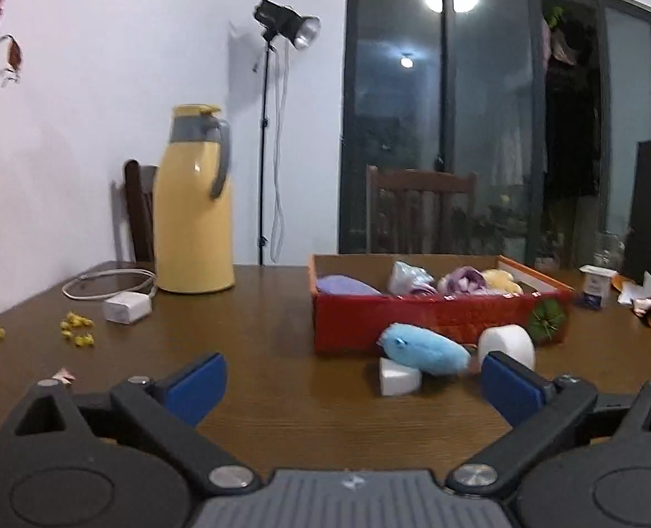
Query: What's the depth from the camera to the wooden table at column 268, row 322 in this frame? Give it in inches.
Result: Maybe 22.0 inches.
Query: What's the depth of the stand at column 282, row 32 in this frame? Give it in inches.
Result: Maybe 68.3 inches.
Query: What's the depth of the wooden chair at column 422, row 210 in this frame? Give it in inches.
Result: Maybe 65.0 inches.
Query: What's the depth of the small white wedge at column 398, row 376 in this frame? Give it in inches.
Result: Maybe 14.6 inches.
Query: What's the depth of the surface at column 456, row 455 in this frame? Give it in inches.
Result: Maybe 11.0 inches.
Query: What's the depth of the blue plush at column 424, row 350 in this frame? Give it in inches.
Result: Maybe 15.0 inches.
